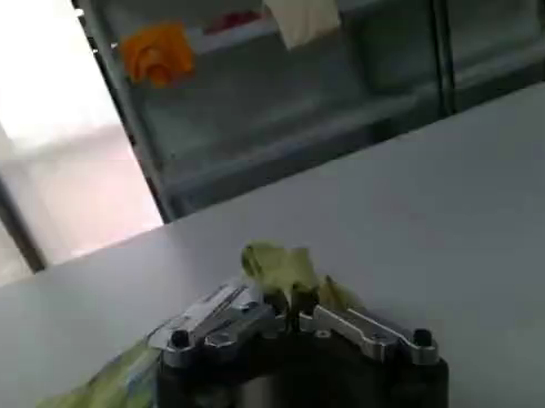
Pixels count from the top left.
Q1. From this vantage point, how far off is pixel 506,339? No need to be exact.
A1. 0.2 m

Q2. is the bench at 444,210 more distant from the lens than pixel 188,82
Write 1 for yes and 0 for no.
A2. 0

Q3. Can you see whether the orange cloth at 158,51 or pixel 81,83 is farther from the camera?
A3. pixel 81,83

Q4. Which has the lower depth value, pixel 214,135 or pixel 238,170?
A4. pixel 238,170

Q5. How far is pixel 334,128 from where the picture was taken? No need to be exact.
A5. 1.2 m

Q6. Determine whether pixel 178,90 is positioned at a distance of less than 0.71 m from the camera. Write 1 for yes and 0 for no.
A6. 0

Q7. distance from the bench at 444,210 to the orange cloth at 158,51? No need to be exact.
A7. 0.9 m

